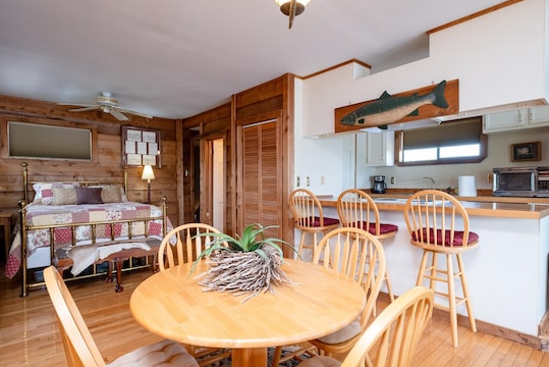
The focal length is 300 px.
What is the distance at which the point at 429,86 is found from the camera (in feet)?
9.01

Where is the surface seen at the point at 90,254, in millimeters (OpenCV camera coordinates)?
(-1957, 751, 3035)

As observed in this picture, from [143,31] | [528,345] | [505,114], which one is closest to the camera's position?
[528,345]

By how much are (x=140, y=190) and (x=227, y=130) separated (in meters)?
2.28

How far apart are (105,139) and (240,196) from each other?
3007mm

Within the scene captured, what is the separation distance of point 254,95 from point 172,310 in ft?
11.6

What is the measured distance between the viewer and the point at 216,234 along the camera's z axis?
1.43m

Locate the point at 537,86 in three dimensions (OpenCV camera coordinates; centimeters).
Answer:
(188, -70, 223)

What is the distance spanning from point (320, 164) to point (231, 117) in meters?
1.58

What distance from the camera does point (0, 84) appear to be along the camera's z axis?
3.92m

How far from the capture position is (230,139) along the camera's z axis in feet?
16.0

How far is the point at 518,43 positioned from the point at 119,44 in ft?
11.1

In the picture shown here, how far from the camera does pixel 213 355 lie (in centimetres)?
201

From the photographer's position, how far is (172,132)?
628 centimetres

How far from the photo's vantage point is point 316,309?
3.64ft

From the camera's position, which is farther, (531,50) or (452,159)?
(452,159)

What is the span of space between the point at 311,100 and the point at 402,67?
1164mm

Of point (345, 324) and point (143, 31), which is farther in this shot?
point (143, 31)

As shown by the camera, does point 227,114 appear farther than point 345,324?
Yes

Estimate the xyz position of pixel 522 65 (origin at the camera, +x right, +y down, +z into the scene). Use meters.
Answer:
(1.82, -0.87, 2.29)

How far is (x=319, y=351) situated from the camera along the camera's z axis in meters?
1.83

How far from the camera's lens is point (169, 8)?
7.59 feet

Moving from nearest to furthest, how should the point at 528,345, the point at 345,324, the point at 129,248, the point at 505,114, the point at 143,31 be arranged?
the point at 345,324, the point at 528,345, the point at 143,31, the point at 129,248, the point at 505,114
